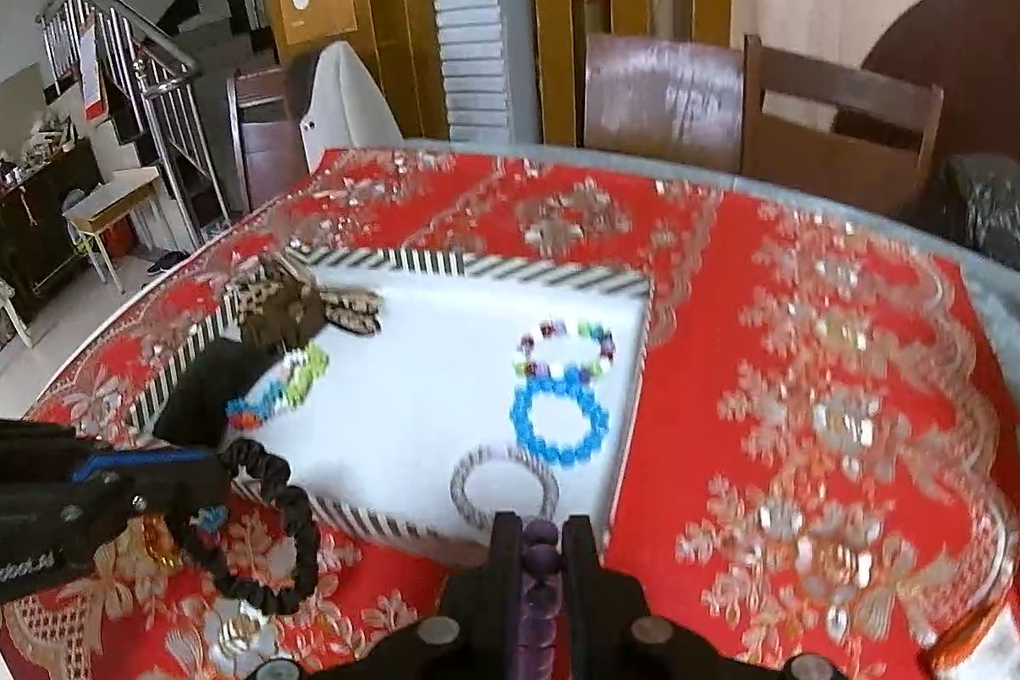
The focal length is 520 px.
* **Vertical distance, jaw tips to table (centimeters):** 11.7
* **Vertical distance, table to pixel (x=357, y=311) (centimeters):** 1.6
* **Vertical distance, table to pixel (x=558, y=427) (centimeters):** 0.0
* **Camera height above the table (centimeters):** 23.5
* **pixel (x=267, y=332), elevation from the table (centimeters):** 3.7
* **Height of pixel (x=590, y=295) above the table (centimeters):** 1.5
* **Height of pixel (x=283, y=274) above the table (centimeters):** 3.9
